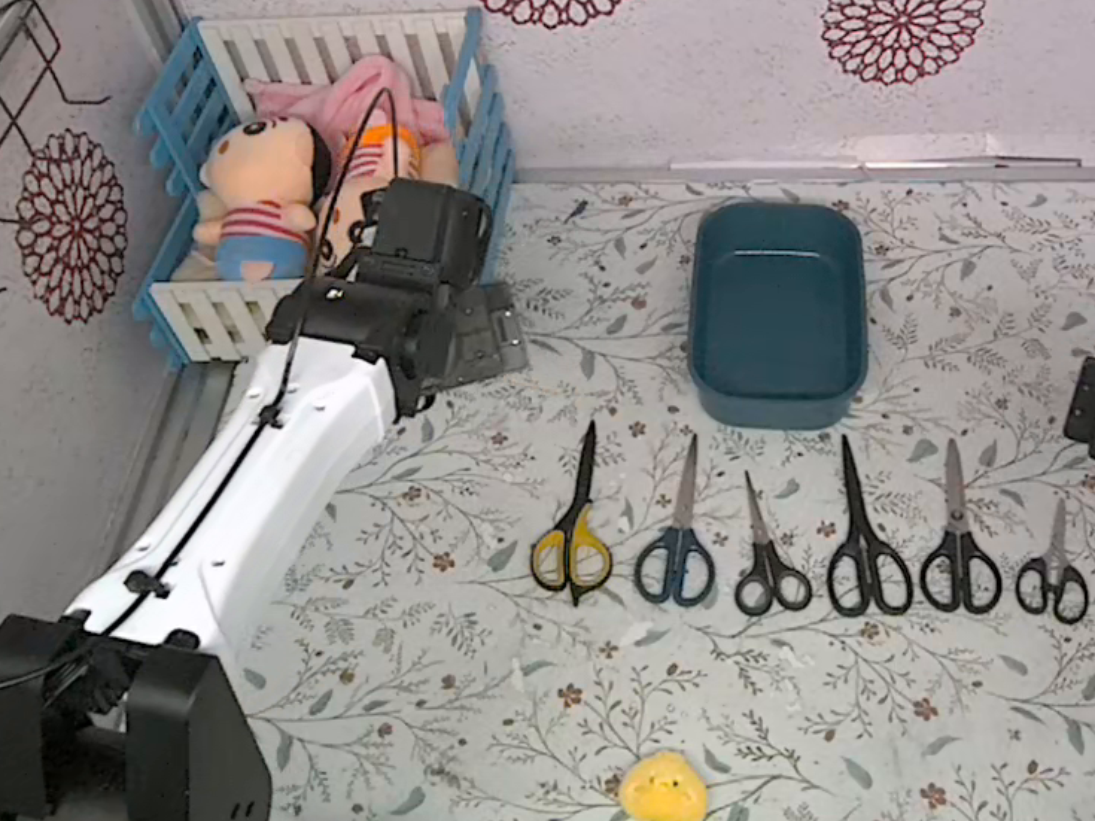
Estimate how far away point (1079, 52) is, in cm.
118.8
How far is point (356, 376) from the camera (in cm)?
55.7
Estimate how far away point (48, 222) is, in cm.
94.2
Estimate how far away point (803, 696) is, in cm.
87.5
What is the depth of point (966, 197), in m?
1.233
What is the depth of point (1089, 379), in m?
0.818
